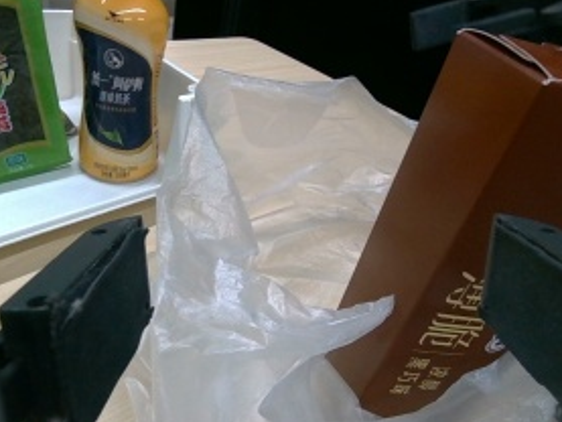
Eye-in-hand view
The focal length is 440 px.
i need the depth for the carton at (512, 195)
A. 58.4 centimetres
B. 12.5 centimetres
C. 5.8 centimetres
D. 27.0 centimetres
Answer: B
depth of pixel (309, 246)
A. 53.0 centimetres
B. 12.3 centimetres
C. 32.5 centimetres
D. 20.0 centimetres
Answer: C
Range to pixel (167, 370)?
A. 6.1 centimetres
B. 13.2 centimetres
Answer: B
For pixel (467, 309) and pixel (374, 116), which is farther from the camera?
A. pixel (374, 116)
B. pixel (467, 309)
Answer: A
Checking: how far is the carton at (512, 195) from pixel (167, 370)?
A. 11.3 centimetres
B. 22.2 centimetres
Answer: A
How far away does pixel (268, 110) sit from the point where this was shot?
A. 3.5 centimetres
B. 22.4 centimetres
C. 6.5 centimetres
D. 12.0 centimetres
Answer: B
